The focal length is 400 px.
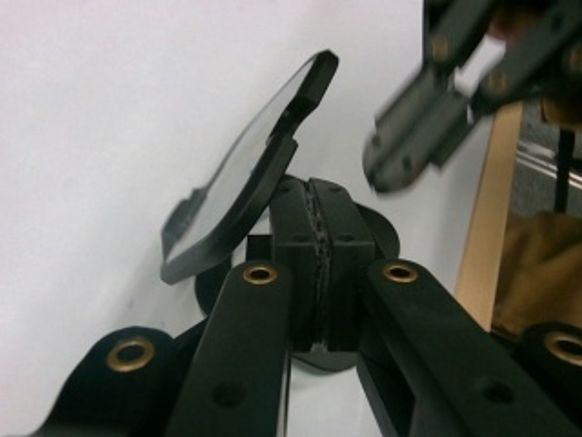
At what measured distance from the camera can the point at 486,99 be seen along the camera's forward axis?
0.127m

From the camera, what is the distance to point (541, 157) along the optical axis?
1.101 meters

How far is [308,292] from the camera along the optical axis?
0.087 m

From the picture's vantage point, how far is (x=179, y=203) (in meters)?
0.254

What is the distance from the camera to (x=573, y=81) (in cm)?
12.3

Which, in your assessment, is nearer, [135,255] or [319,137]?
[135,255]

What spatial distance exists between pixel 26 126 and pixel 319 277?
0.893 ft

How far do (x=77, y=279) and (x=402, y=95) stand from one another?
7.91 inches

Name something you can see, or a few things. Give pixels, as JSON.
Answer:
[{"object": "black hinged lid", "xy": [255, 179]}]

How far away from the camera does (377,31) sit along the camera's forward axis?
36.7cm

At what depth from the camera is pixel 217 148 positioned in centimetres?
28.2

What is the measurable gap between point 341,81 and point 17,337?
0.289 m

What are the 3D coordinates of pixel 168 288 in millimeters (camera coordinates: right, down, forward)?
(-73, 41, 231)

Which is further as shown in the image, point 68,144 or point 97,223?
point 68,144

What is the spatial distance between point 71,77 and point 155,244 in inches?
6.16

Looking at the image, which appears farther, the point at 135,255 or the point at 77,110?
the point at 77,110

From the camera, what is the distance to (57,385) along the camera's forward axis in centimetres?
19.8

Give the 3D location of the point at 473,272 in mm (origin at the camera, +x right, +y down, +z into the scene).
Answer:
(123, 36, 270)
